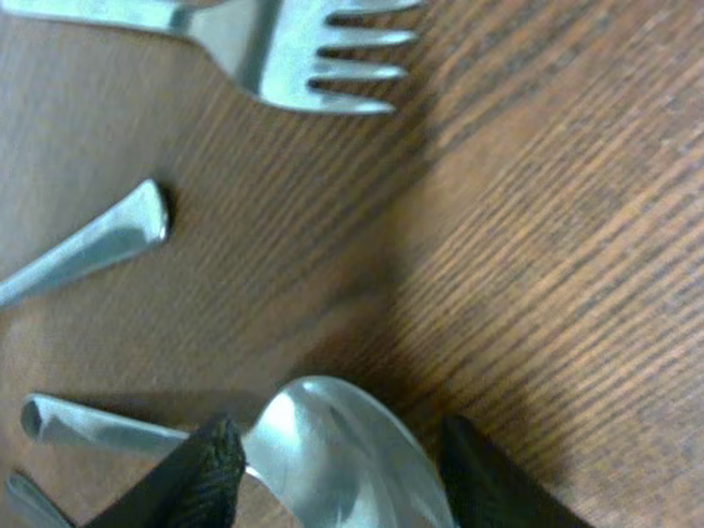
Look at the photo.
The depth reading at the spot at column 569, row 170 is 8 cm.
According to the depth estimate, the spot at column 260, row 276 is 12 cm from the camera.
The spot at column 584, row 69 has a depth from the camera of 8 cm.
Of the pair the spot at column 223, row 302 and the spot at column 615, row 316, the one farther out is the spot at column 223, row 302.
